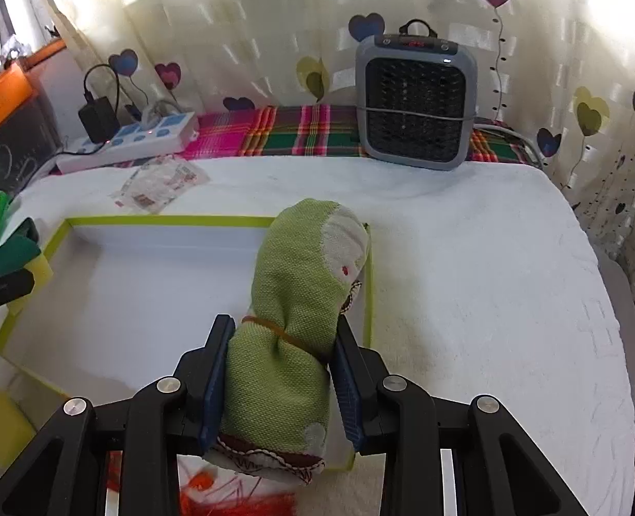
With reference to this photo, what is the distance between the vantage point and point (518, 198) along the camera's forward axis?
0.870ft

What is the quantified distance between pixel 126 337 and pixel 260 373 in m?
0.161

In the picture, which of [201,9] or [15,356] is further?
[201,9]

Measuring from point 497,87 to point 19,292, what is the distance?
568 mm

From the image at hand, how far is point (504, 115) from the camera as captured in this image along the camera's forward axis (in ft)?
1.241

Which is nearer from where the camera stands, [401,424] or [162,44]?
[401,424]

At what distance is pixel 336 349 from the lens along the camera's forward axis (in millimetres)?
102

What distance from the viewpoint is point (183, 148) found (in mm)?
372

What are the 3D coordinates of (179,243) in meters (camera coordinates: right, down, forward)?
(-0.110, -0.011, 0.237)

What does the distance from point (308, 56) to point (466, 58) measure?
0.220m

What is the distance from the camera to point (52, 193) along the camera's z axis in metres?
0.317

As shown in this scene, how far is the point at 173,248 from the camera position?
0.240 metres

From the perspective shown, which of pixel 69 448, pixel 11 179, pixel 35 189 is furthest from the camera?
pixel 11 179

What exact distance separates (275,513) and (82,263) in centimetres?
26.2

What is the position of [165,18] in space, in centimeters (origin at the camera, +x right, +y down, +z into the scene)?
(-19.7, -33.1, 30.7)

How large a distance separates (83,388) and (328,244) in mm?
200

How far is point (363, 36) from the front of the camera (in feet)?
1.016

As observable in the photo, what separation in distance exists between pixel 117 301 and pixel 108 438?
0.187 m

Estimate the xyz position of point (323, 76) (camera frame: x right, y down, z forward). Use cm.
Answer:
(1.5, -24.0, 37.5)

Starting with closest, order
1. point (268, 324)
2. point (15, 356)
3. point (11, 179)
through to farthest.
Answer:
point (268, 324) → point (15, 356) → point (11, 179)

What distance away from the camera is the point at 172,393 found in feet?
0.227

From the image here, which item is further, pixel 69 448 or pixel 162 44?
pixel 162 44

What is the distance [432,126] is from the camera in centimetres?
26.5
